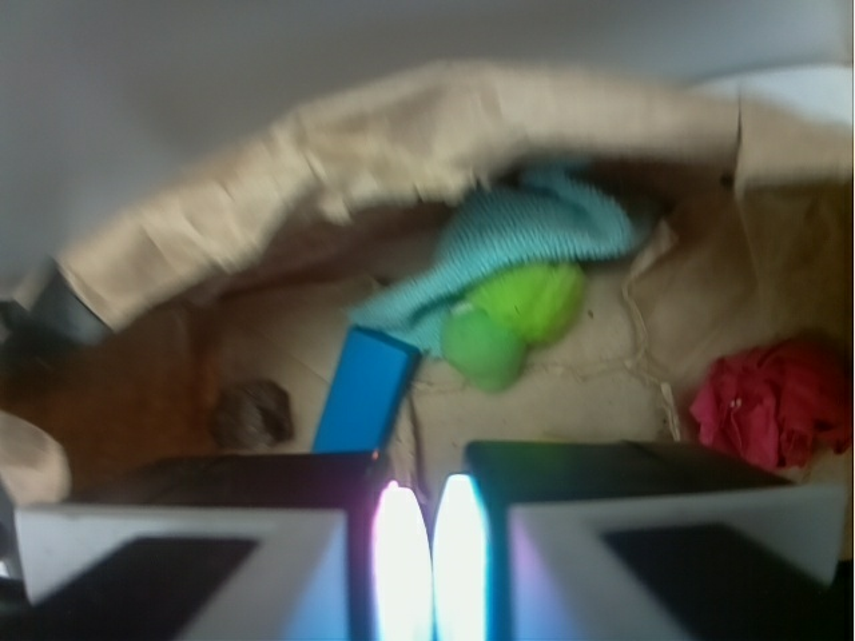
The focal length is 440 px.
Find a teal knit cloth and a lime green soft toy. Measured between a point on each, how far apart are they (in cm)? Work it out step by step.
Teal knit cloth: at (553, 219), depth ≈ 16.4 cm
Lime green soft toy: at (524, 306), depth ≈ 18.4 cm
Offset across the image ≈ 3.2 cm
Depth offset = 18.4 − 16.4 = 2.0 cm
Distance = √(offset across the image² + depth offset²) = √(3.2² + 2.0²) = 3.8 cm
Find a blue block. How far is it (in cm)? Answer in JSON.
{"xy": [376, 370], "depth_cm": 23.1}
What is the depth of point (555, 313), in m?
0.19
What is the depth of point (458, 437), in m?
0.23
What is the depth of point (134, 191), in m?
0.29
